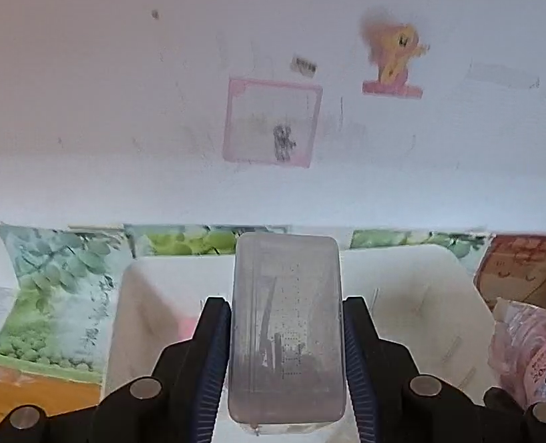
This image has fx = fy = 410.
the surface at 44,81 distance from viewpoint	11.2 inches
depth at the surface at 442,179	13.7 inches
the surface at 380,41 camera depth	10.9 inches
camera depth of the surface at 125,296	12.7 inches
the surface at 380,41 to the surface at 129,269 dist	10.9 inches
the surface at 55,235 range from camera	14.5 inches
